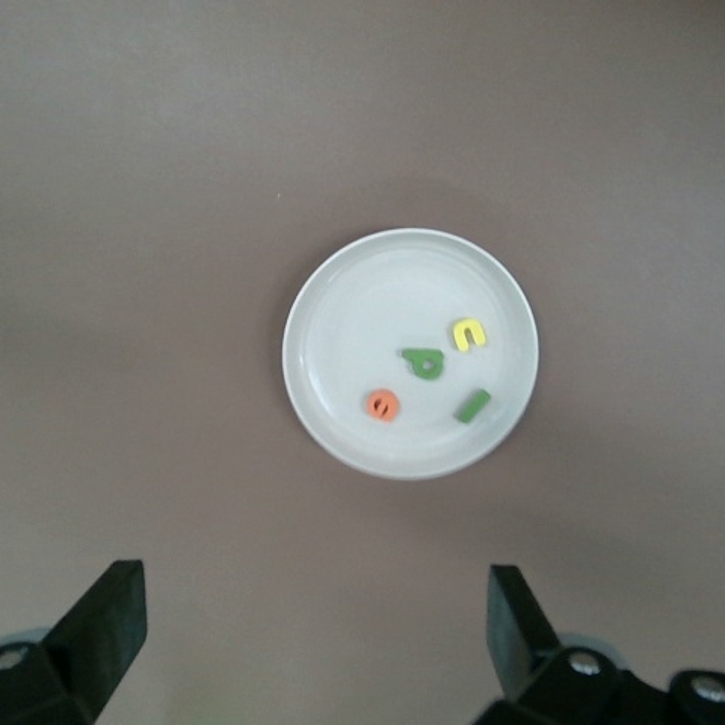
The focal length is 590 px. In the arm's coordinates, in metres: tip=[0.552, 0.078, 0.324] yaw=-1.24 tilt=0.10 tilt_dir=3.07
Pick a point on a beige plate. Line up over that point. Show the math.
Beige plate: pixel (342, 325)
Going straight down, the gripper lands at: (358, 357)
Gap right in the image ≈ -0.012 m
Gap up in the image ≈ 0.026 m
Image right, in the arm's axes = (cos(yaw), sin(yaw)) = (cos(-1.24), sin(-1.24)) = (0.325, -0.946)
Image up, in the arm's axes = (-sin(yaw), cos(yaw)) = (0.946, 0.325)
Move = gap right × image right + gap up × image up = -0.012 × (0.325, -0.946) + 0.026 × (0.946, 0.325) = (0.021, 0.020) m
Target = tip + move = (0.552, 0.078) + (0.021, 0.020) = (0.573, 0.098) m
Length of the move = √(0.021² + 0.020²) = 0.029 m
Already lined up (within 0.02 m)? 0.029 ≥ 0.02, so no
